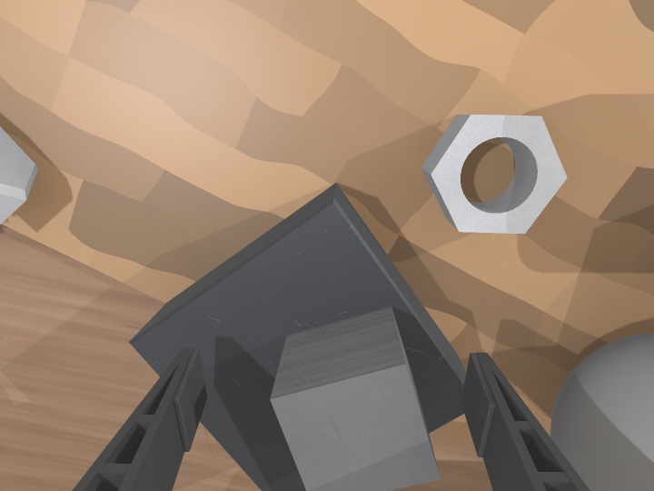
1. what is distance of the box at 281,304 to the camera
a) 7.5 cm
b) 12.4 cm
b)
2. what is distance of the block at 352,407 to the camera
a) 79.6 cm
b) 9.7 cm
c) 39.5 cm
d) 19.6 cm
b)
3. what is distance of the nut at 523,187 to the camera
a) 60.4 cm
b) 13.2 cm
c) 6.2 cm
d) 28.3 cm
b)
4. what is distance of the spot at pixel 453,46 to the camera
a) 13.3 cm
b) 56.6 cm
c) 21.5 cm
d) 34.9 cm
a)
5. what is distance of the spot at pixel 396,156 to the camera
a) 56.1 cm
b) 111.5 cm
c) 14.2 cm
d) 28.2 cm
c)
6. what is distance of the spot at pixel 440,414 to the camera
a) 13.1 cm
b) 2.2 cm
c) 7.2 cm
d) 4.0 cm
a)
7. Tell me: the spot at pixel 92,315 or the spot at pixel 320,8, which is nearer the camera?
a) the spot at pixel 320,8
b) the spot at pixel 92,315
a)
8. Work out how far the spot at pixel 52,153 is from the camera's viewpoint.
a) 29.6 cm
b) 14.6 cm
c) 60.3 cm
b)
